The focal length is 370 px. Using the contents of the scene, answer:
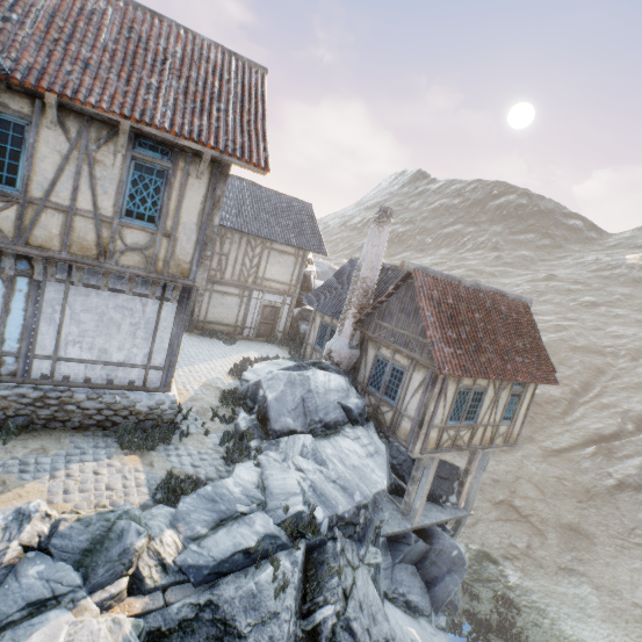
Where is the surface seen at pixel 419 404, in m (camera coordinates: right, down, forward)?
(3.27, 2.76, 12.49)

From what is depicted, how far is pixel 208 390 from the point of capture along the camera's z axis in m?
13.0

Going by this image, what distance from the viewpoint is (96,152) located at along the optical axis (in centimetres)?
727

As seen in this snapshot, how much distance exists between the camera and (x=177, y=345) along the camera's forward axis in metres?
9.54

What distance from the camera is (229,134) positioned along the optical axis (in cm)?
824

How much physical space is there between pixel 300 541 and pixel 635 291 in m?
79.7

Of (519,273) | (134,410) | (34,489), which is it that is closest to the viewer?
(34,489)

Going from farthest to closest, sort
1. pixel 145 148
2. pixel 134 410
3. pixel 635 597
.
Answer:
pixel 635 597 → pixel 134 410 → pixel 145 148

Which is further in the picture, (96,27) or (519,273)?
(519,273)

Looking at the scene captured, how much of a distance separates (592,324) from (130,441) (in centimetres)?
6127

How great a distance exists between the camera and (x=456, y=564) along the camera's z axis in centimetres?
1457

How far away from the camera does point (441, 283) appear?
537 inches

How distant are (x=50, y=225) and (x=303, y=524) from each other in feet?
25.6

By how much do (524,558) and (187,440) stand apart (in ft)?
76.9

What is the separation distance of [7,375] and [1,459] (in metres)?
1.84

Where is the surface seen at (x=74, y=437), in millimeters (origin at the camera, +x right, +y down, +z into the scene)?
(-5688, 2671, 8512)

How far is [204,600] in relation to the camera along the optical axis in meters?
5.50

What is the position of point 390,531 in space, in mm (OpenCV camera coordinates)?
(2413, 7299, 13184)

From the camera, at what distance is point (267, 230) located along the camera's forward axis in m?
20.2

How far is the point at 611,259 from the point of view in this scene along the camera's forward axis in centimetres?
7780

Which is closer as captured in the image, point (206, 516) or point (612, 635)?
point (206, 516)

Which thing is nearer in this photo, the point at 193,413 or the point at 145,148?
the point at 145,148

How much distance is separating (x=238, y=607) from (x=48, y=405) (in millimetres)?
6236
